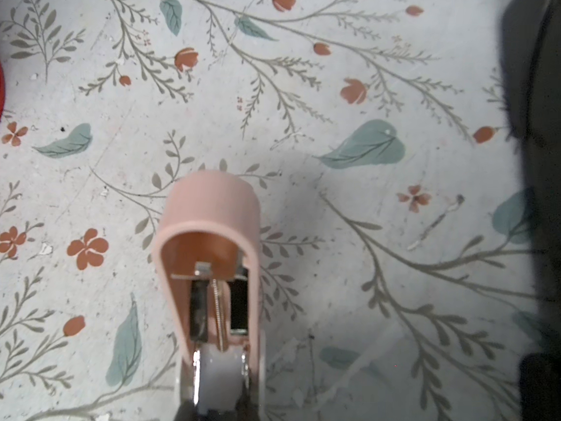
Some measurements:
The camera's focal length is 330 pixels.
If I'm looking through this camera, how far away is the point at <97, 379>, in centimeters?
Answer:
That's 11.1cm.
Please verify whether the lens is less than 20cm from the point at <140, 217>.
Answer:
yes
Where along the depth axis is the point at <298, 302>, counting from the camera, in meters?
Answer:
Roughly 0.125m.
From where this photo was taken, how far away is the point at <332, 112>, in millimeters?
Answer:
About 150mm.
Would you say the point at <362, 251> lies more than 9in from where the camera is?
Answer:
no
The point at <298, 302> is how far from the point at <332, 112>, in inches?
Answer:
Somewhere around 3.0in.
